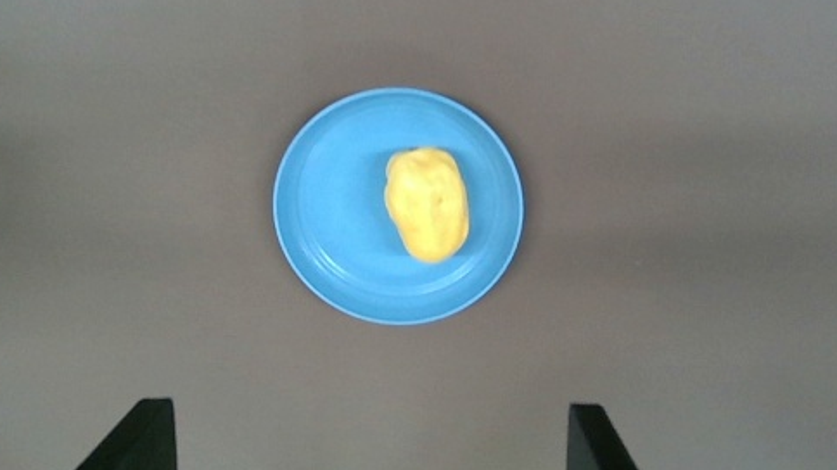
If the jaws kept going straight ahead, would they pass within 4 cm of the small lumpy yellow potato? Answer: yes
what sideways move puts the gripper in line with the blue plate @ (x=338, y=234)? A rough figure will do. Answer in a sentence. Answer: Taken left-right from the claw, the blue plate @ (x=338, y=234) is located 5 cm to the left.
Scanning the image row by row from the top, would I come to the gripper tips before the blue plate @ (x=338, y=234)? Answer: No.
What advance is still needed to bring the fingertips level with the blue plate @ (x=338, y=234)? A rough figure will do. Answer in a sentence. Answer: Looking down the gripper's axis, the fingertips are behind the blue plate @ (x=338, y=234) by 39 cm.
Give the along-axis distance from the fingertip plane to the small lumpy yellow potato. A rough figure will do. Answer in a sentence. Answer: The forward distance from the fingertips along the tool axis to the small lumpy yellow potato is 33 cm.
